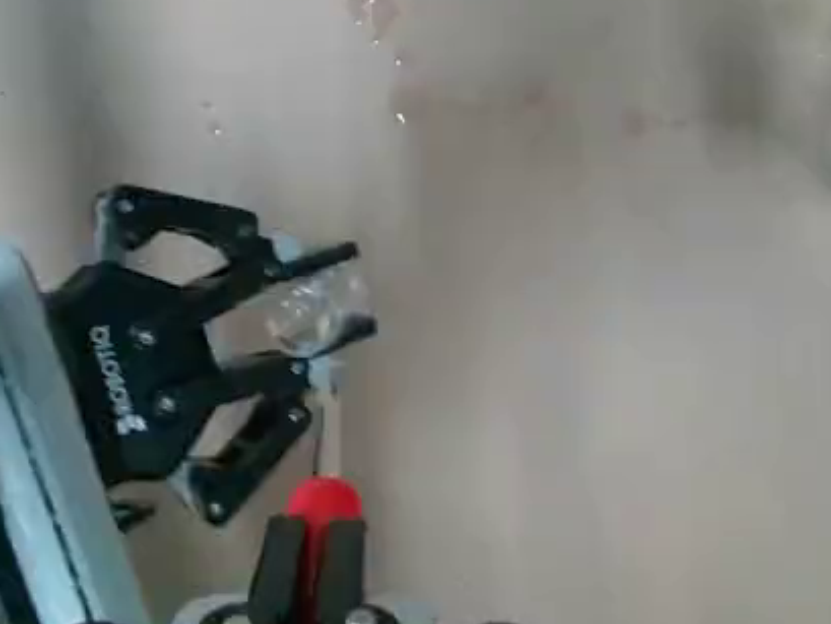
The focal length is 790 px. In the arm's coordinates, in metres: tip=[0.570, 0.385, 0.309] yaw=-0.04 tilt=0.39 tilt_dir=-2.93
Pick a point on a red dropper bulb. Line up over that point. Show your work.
Red dropper bulb: at (322, 501)
Where the gripper would land: (560, 265)
Gap right in the picture ≈ 0.001 m
Gap up in the picture ≈ 0.011 m (as if seen from straight overhead; perspective puts the point's pixel below the landing spot)
Picture right, in the arm's axes = (cos(yaw), sin(yaw)) = (cos(-0.04), sin(-0.04)) = (0.999, -0.040)
Picture up, in the arm's axes = (-sin(yaw), cos(yaw)) = (0.040, 0.999)
Move = gap right × picture right + gap up × picture up = 0.001 × (0.999, -0.040) + 0.011 × (0.040, 0.999) = (0.001, 0.011) m
Goal = tip + move = (0.570, 0.385) + (0.001, 0.011) = (0.571, 0.396) m
Length of the move = √(0.001² + 0.011²) = 0.011 m
Lined up to begin with (within 0.02 m)? 0.011 < 0.02, so yes
